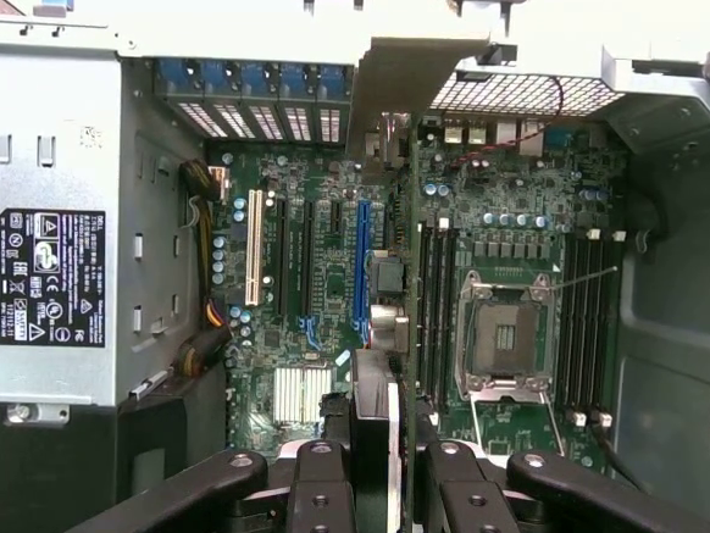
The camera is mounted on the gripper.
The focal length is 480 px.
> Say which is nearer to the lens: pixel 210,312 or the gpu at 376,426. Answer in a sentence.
Between the gpu at 376,426 and pixel 210,312, the nearer to the camera turns out to be the gpu at 376,426.
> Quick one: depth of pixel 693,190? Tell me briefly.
Pixel 693,190 sits 12.3 inches from the camera.
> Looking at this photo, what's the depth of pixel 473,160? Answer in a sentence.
The distance between the camera and pixel 473,160 comes out to 14.5 inches.
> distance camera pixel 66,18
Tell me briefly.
The camera sees pixel 66,18 at a depth of 8.6 inches.
